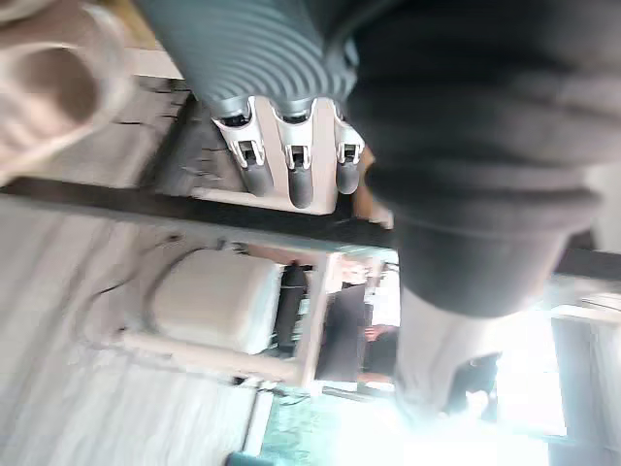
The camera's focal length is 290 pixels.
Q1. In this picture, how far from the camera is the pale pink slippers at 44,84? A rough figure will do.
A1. 238 mm.

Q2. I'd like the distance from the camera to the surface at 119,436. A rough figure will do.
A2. 1008 mm.

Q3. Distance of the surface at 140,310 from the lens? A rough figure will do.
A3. 1034 mm.

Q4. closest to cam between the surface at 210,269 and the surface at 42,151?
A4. The surface at 42,151.

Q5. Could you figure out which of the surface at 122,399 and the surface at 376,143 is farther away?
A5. The surface at 122,399.

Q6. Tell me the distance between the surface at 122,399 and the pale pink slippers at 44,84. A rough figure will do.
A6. 1121 mm.

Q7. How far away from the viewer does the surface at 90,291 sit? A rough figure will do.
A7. 833 mm.

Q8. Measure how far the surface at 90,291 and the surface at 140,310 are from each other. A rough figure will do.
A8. 226 mm.

